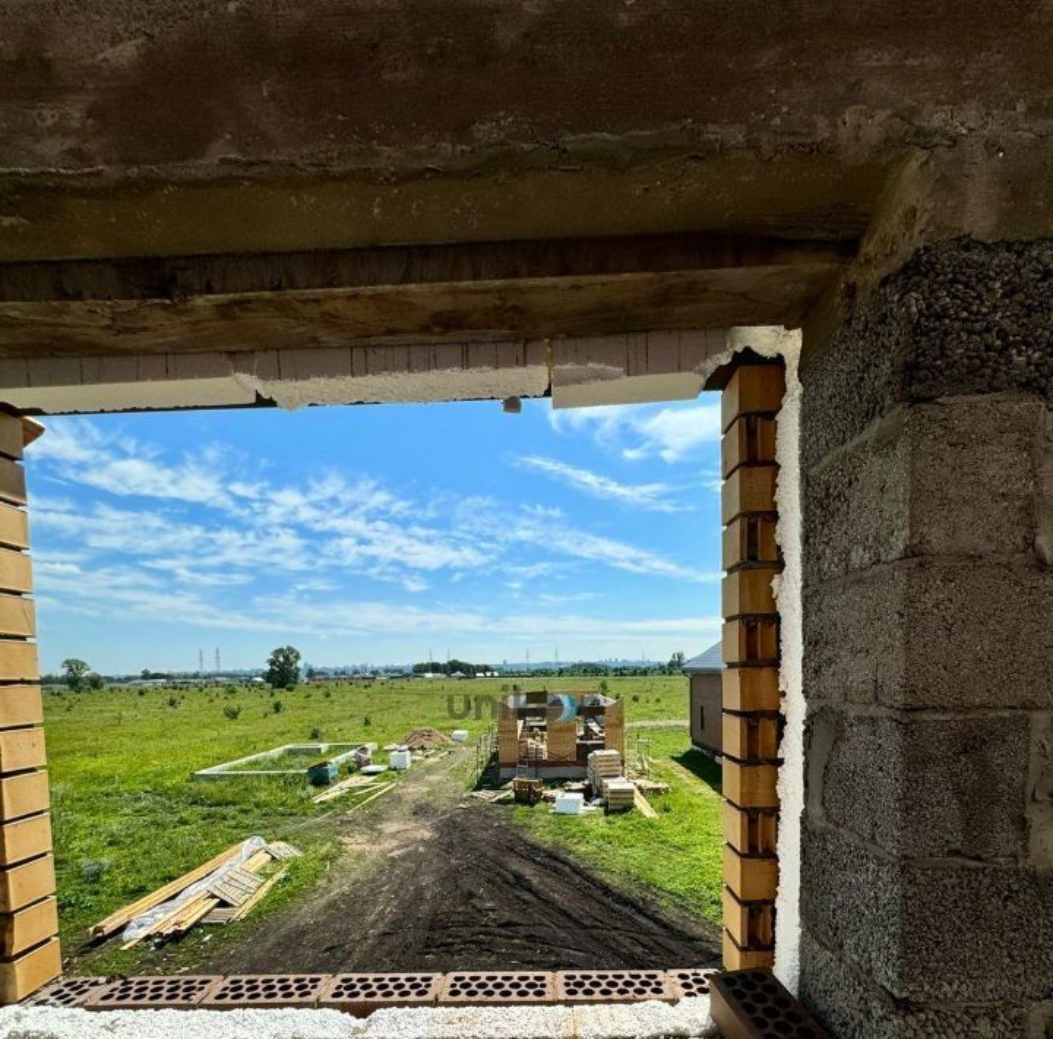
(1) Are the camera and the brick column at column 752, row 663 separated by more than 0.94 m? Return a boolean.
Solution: True
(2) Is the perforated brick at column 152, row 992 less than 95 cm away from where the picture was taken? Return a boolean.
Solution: False
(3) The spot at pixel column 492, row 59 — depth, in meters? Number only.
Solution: 0.860
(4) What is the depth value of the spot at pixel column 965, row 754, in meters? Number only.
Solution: 0.879
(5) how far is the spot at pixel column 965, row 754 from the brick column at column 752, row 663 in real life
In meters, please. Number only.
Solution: 0.482
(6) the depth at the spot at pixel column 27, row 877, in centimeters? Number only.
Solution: 137.8
